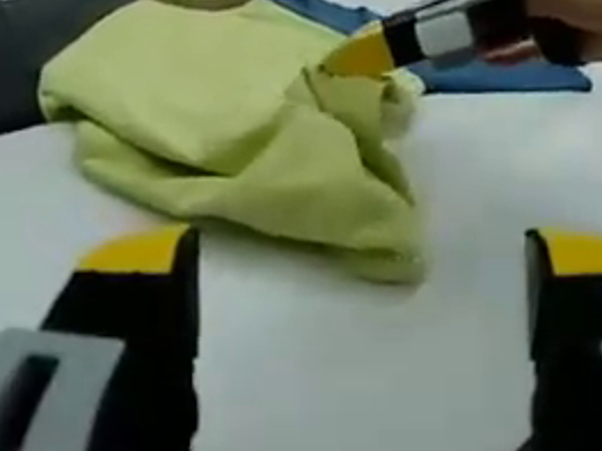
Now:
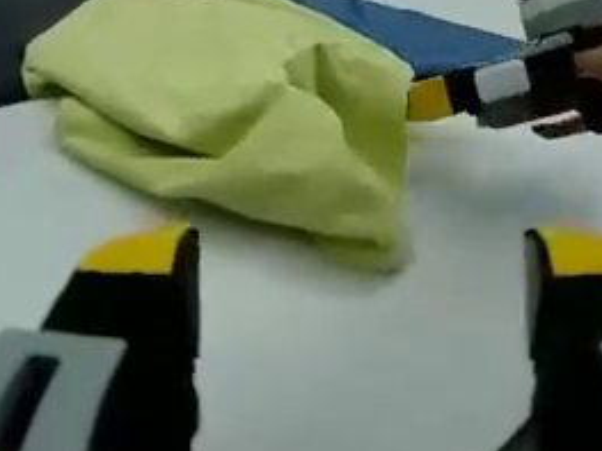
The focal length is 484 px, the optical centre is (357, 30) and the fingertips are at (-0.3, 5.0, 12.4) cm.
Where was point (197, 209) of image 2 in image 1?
[214, 226]
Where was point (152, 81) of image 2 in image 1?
[167, 103]
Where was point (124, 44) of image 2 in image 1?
[138, 65]
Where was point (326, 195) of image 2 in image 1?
[341, 209]
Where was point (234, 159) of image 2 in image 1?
[250, 176]
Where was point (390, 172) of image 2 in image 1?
[405, 186]
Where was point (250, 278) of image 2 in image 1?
[267, 291]
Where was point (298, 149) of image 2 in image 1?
[313, 166]
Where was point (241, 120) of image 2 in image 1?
[257, 139]
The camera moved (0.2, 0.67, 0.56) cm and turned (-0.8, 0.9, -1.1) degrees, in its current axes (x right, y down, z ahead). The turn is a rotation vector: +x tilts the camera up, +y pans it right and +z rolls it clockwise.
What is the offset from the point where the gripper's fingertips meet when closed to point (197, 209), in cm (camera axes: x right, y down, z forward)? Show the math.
Same point in image 1: (214, 226)
Lens distortion: too large to triangulate
Estimated depth: about 22.7 cm
Right of the camera: about -8.3 cm
Down from the camera: about 9.2 cm
Offset = (right, down, depth) - fingertips = (-8.3, 9.2, 22.7) - (-0.3, 5.0, 12.4) = (-8.0, 4.2, 10.3) cm
Would closing now pinch that exact spot? no
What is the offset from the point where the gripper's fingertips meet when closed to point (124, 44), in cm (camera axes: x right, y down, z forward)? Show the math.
Same point in image 1: (138, 65)
Lens distortion: noticeable, but triangulation still works here
Corrected for the turn = (138, 65) rotated by (0.8, -0.9, 1.1) degrees = (128, 54)
Shift in y = 54 - 44 = 10 px
Pixels from centre = 54 - 30 = 24 px
Depth = (focal length * move down - pixels from centre * move ahead) / shift = (484 * 0.67 - 24 * 0.56) / 10 = (324.28 - 13.44) / 10 = 310.84 / 10 = 31.1 cm
Right of the camera: about -16.3 cm
Down from the camera: about 1.0 cm
Offset = (right, down, depth) - fingertips = (-16.3, 1.0, 31.1) - (-0.3, 5.0, 12.4) = (-16.0, -4.0, 18.7) cm
Would closing now pinch that exact spot? no
